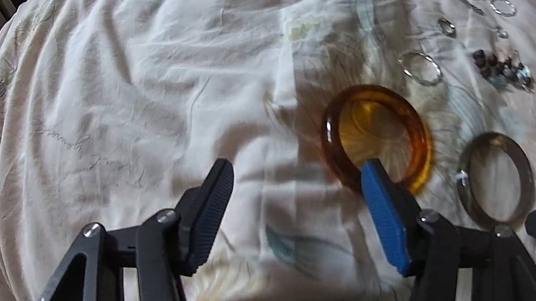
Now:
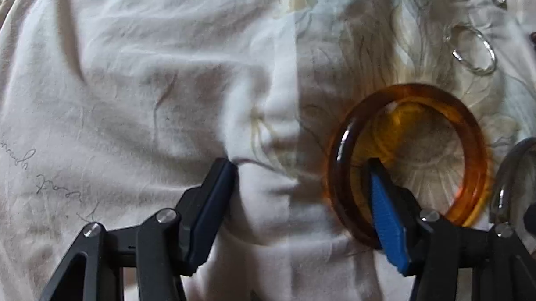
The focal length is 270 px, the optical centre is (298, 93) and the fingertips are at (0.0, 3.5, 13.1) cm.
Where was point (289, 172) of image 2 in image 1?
[292, 132]
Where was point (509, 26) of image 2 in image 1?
[456, 49]
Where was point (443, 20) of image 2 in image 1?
[398, 48]
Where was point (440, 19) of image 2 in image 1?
[395, 48]
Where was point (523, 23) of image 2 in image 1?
[468, 46]
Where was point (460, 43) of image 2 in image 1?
[411, 64]
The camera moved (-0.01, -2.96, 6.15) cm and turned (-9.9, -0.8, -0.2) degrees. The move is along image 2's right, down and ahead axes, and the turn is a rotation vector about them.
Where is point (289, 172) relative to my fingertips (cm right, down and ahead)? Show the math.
In image 1: (292, 132)
Lens distortion: small
Corrected for the turn = (292, 132) rotated by (9.9, 0.8, 0.2) degrees = (296, 85)
Disparity in y = 85 − 172 = -87 px
Pixels from centre = 85 − 93 = -8 px
Depth = (focal length × move down − pixels from centre × move ahead) ÷ disparity = (270 × (-2.96) − (-8) × 6.15) ÷ (-87) = (-799.2 − (-49.2)) ÷ (-87) = -750 ÷ (-87) = 8.6 cm
Right of the camera = (x − centre x) × depth ÷ focal length = (289 − 298) × 8.6 ÷ 270 = -0.3 cm
Down from the camera = (y − centre y) × depth ÷ focal length = (172 − 93) × 8.6 ÷ 270 = 2.5 cm
Offset = (right, down, depth) − fingertips = (-0.3, 2.5, 8.6) − (0.0, 3.5, 13.1) = (-0.3, -1.0, -4.5) cm
If I closed now, would that point be between the fingertips? no
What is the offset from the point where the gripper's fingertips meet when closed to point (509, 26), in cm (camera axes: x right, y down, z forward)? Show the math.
In image 1: (456, 49)
Lens distortion: too large to triangulate
Depth by eye ≈ 14.2 cm
Right of the camera ≈ 14.8 cm
Down from the camera ≈ -4.7 cm
Offset = (right, down, depth) − fingertips = (14.8, -4.7, 14.2) − (0.0, 3.5, 13.1) = (14.8, -8.2, 1.1) cm
If I closed now, would that point be between the fingertips? no
